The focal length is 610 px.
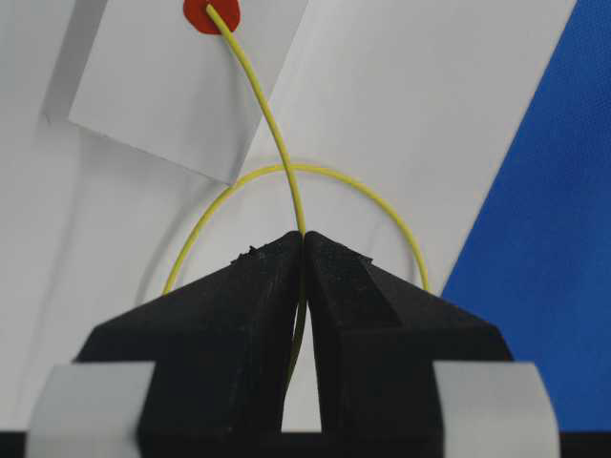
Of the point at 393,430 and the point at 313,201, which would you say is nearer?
the point at 393,430

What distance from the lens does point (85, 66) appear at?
18.0 centimetres

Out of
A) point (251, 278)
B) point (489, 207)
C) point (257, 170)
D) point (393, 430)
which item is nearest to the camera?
point (393, 430)

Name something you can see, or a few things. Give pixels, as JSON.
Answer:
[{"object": "solder", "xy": [276, 133]}]

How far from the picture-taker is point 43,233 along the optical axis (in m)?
0.205

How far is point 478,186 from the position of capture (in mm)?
220

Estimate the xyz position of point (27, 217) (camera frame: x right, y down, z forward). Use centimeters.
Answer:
(-9.0, -0.3, 20.4)

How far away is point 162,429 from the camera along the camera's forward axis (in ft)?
0.206

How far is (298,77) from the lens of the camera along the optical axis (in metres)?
0.204

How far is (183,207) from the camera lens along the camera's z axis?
208 millimetres

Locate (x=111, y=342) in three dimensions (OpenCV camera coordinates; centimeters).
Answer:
(-2.3, 1.5, 7.5)

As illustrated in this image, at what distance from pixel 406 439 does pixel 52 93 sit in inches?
6.79

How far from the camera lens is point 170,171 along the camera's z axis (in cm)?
20.5

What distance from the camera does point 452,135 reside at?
0.215 metres

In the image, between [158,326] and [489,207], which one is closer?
[158,326]

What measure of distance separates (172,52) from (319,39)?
0.165ft

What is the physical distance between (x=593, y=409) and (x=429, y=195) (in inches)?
5.02
